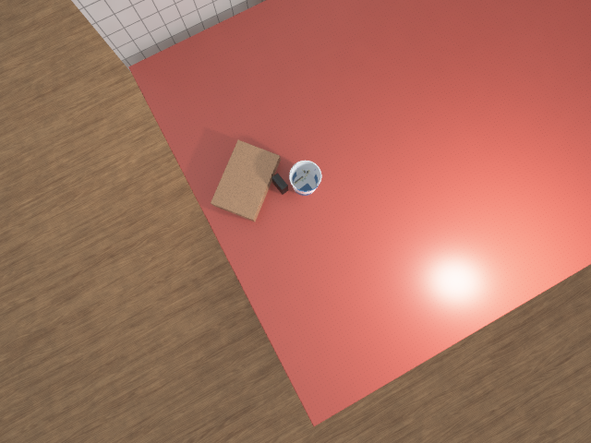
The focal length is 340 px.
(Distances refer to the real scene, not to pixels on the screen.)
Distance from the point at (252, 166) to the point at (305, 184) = 0.137 m
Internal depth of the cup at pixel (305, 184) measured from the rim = 0.073 m
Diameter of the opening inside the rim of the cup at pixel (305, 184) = 0.070 m
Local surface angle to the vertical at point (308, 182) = 89 degrees
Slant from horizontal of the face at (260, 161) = 0 degrees
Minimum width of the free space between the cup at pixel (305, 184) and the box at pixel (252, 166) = 0.045 m
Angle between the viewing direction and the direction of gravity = 8 degrees
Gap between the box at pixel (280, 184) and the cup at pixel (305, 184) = 0.008 m
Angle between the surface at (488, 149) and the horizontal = 0 degrees
